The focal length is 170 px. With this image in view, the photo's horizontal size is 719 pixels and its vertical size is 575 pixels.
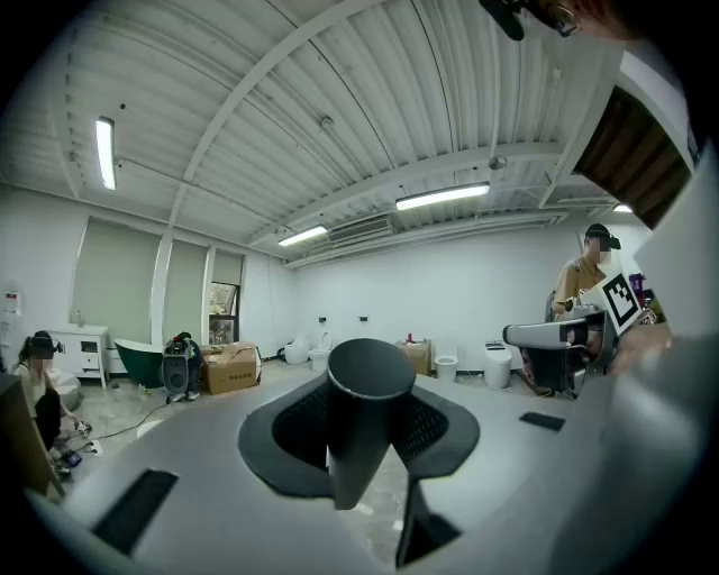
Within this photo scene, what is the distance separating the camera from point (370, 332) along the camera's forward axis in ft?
11.157

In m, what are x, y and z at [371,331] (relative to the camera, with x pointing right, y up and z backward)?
(0.340, -0.864, -3.389)

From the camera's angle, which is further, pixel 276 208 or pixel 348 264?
pixel 348 264

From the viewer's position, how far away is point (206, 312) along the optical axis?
8.601 ft

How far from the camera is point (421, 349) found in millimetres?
2254

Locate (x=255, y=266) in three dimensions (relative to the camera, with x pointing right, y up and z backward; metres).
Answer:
(-2.334, 0.545, -3.646)

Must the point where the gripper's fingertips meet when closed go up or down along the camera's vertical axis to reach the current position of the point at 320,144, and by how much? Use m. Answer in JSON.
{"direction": "up", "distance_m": 1.539}

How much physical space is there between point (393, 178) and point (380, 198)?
56.0cm

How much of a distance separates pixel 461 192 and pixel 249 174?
8.255 ft

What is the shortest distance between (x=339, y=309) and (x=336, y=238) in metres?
1.571

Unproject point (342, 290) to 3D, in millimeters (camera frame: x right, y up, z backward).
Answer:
(-287, -13, -3832)

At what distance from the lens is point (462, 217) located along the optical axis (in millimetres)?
2673

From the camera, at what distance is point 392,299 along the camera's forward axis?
10.663ft

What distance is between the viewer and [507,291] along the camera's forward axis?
2268 millimetres

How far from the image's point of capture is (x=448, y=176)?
5.833 feet

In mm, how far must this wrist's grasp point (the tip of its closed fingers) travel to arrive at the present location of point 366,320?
3408

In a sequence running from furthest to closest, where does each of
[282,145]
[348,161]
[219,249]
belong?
[219,249], [348,161], [282,145]

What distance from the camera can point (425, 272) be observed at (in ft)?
9.844

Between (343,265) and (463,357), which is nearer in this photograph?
(463,357)

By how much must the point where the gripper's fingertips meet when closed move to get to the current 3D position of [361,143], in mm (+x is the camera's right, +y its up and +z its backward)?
(59, 1550, -1296)

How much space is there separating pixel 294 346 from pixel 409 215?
3.566m

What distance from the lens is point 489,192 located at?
189.1 cm

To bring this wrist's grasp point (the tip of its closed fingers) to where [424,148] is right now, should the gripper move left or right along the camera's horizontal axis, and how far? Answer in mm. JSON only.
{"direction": "right", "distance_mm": 745}

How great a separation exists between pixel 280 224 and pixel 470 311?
350.0 centimetres

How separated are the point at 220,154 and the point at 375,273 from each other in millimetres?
3137

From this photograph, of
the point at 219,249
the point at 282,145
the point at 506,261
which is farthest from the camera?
the point at 219,249

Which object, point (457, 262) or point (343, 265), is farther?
point (343, 265)
